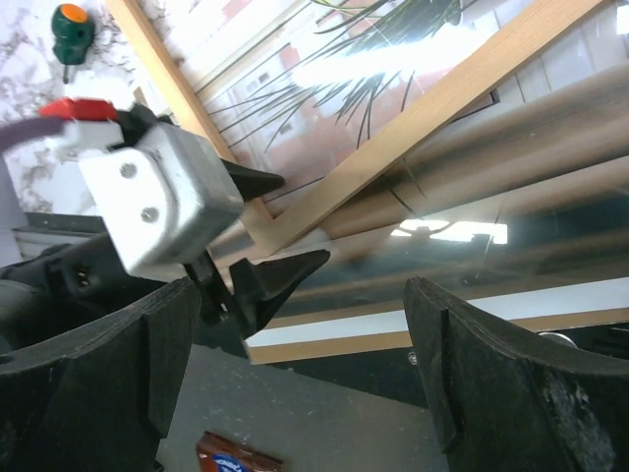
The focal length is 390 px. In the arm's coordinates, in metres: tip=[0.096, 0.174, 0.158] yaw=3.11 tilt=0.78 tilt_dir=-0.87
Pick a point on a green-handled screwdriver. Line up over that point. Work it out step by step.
Green-handled screwdriver: pixel (73, 25)
Going straight down, the gripper lands at: (422, 212)
Gap right in the picture: about -0.347 m
Gap up in the picture: about 0.149 m
Picture right, in the arm's axes = (cos(yaw), sin(yaw)) = (cos(3.11), sin(3.11)) = (-1.000, 0.032)
Picture up, in the arm's axes = (-sin(yaw), cos(yaw)) = (-0.032, -1.000)
Move = gap right * picture right + gap up * picture up = -0.347 * (-1.000, 0.032) + 0.149 * (-0.032, -1.000) = (0.342, -0.160) m
Target = tip + move = (0.096, 0.174) + (0.342, -0.160) = (0.438, 0.014) m
Length of the move = sqrt(0.342^2 + (-0.160)^2) = 0.378 m
Already lined up (within 0.02 m)? 0.378 >= 0.02, so no
